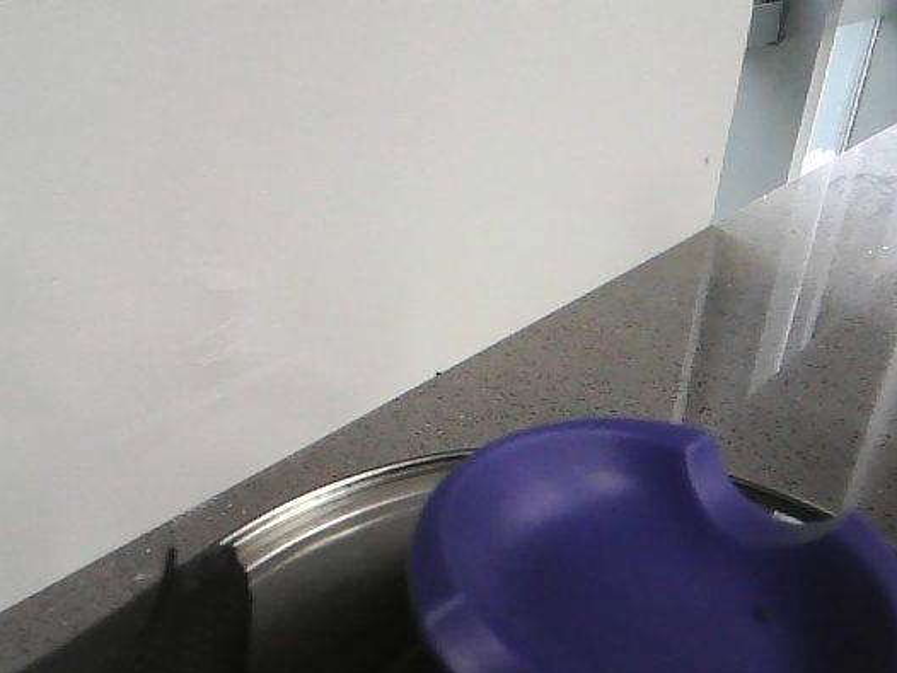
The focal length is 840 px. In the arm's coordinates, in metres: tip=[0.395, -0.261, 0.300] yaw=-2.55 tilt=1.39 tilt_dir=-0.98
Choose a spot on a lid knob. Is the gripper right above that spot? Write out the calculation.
Lid knob: at (672, 614)
Where the gripper would land: (542, 613)
Offset right in the picture ≈ 0.016 m
Offset up in the picture ≈ -0.007 m
Picture right, in the arm's axes = (cos(yaw), sin(yaw)) = (cos(-2.55), sin(-2.55)) = (-0.830, -0.558)
Picture up, in the arm's axes = (-sin(yaw), cos(yaw)) = (0.558, -0.830)
Move = offset right × picture right + offset up × picture up = 0.016 × (-0.830, -0.558) + (-0.007) × (0.558, -0.830) = (-0.017, -0.003) m
Goal = tip + move = (0.395, -0.261) + (-0.017, -0.003) = (0.378, -0.264) m
Distance to move = √((-0.017)² + (-0.003)²) = 0.017 m
Lined up (within 0.02 m)? 0.017 < 0.02, so yes
